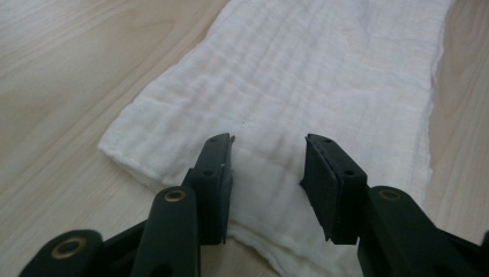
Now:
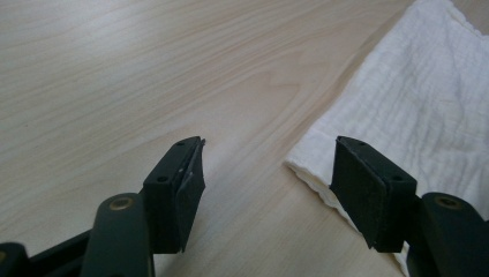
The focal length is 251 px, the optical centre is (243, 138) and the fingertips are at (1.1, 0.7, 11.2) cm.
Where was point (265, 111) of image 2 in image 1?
[126, 59]
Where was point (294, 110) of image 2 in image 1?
[165, 52]
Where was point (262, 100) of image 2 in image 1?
[121, 47]
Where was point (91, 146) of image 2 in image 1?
out of view
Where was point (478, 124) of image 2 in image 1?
[385, 52]
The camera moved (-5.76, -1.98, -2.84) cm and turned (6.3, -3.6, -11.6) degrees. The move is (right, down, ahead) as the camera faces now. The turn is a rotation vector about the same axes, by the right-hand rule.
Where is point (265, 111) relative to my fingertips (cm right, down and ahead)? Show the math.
Same point in image 1: (126, 59)
Lens distortion: small
Without the rotation = (126, 59) rotated by (-6.3, 3.6, 11.6) degrees = (162, 71)
Shift in x = 162 − 265 = -103 px
Pixels from centre = 162 − 243 = -81 px
Depth = (focal length × move right − pixels from centre × move ahead) ÷ shift = (251 × (-5.76) − (-81) × (-2.84)) ÷ (-103) = (-1445.76 − 230.04) ÷ (-103) = -1675.8 ÷ (-103) = 16.3 cm
Right of the camera = (x − centre x) × depth ÷ focal length = (265 − 243) × 16.3 ÷ 251 = 1.4 cm
Down from the camera = (y − centre y) × depth ÷ focal length = (111 − 138) × 16.3 ÷ 251 = -1.8 cm
From the fingertips = (right, down, depth) − fingertips = (1.4, -1.8, 16.3) − (1.1, 0.7, 11.2) = (0.3, -2.5, 5.1) cm
If I closed now, would that point be between the fingertips? no
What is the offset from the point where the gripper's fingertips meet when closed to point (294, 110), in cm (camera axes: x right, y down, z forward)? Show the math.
Same point in image 1: (165, 52)
Lens distortion: small
Without the rotation = (165, 52) rotated by (-6.3, 3.6, 11.6) degrees = (199, 71)
Shift in x = 199 − 294 = -95 px
Pixels from centre = 199 − 243 = -44 px
Depth = (focal length × move right − pixels from centre × move ahead) ÷ shift = (251 × (-5.76) − (-44) × (-2.84)) ÷ (-95) = (-1445.76 − 124.96) ÷ (-95) = -1570.72 ÷ (-95) = 16.5 cm
Right of the camera = (x − centre x) × depth ÷ focal length = (294 − 243) × 16.5 ÷ 251 = 3.4 cm
Down from the camera = (y − centre y) × depth ÷ focal length = (110 − 138) × 16.5 ÷ 251 = -1.8 cm
From the fingertips = (right, down, depth) − fingertips = (3.4, -1.8, 16.5) − (1.1, 0.7, 11.2) = (2.3, -2.5, 5.3) cm
If I closed now, would that point be between the fingertips? no
